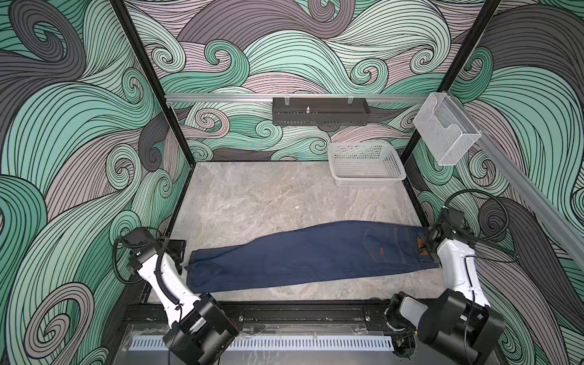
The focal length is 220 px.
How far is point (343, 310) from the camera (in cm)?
77.7
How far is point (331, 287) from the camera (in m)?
0.822
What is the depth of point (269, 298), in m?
0.791
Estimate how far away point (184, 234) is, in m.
0.960
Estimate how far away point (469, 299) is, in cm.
41.3
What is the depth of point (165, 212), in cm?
102.8
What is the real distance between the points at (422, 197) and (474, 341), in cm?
81.5
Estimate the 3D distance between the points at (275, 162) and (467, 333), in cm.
103.6
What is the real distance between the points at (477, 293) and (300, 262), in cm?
56.9
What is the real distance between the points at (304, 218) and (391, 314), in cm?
47.5
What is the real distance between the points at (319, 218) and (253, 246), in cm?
32.0
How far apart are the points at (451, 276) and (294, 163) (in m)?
0.910
